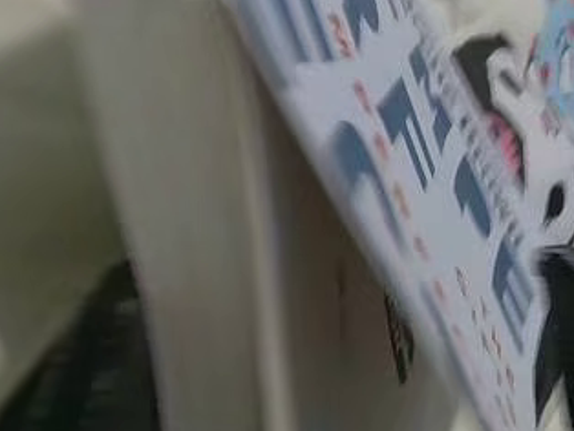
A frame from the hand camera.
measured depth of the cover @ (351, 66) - 4.5 inches
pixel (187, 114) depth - 3.5 inches
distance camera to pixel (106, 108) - 3.6 inches
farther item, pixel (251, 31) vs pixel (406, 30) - Pixel (406, 30)
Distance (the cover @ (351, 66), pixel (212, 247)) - 1.6 inches
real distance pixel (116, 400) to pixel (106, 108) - 1.3 inches
